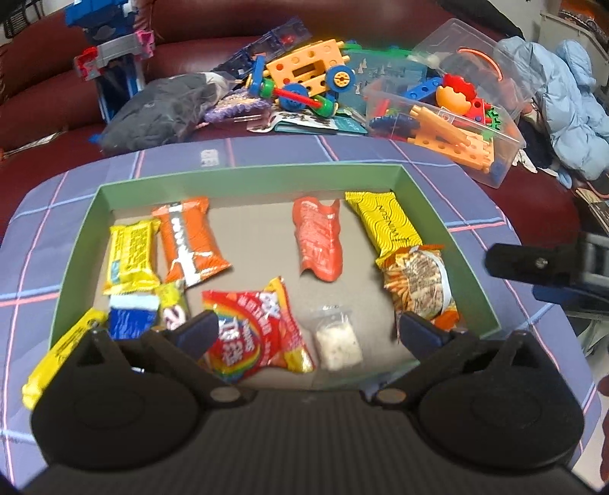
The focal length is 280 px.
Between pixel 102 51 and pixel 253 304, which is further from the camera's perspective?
pixel 102 51

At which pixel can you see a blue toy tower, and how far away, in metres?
[113, 60], 0.396 metres

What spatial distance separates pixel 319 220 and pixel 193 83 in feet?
1.399

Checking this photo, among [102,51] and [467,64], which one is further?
[467,64]

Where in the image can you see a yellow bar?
(60, 357)

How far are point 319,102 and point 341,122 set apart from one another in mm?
94

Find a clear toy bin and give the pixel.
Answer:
[456, 114]

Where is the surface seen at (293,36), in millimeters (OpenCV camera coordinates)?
(-36, -562, 614)

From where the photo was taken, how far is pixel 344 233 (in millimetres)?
325

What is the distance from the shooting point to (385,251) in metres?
0.283

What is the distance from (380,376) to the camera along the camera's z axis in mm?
176

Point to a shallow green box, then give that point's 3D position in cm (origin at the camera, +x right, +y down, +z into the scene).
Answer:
(267, 176), at (-4.5, -7.7, 31.4)

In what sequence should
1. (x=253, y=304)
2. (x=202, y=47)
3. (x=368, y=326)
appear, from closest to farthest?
(x=253, y=304) → (x=368, y=326) → (x=202, y=47)

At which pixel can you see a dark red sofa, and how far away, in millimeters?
(228,23), 624 millimeters

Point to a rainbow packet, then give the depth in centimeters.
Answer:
(251, 331), 21.0 centimeters

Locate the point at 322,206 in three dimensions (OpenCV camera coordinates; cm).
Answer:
(1.8, -4.5, 33.1)

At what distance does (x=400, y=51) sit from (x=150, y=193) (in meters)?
0.854

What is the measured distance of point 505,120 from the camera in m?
0.571

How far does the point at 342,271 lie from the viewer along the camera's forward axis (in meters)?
0.288

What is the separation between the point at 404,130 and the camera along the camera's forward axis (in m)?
0.597

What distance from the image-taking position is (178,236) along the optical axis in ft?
0.868

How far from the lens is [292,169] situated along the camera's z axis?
0.314 meters

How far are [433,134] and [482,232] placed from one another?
0.987 feet
